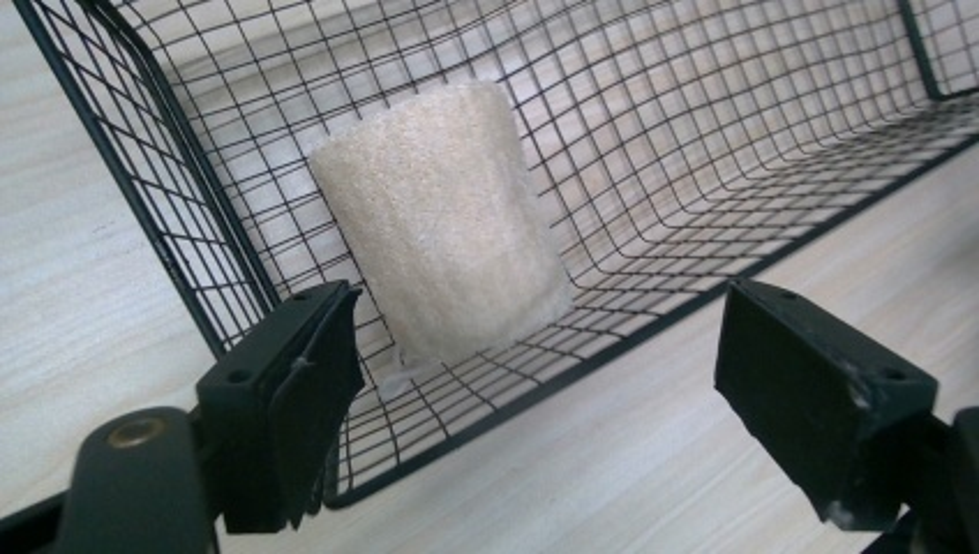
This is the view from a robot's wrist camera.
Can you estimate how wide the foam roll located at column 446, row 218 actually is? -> 2.3 in
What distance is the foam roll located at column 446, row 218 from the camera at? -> 5.5 in
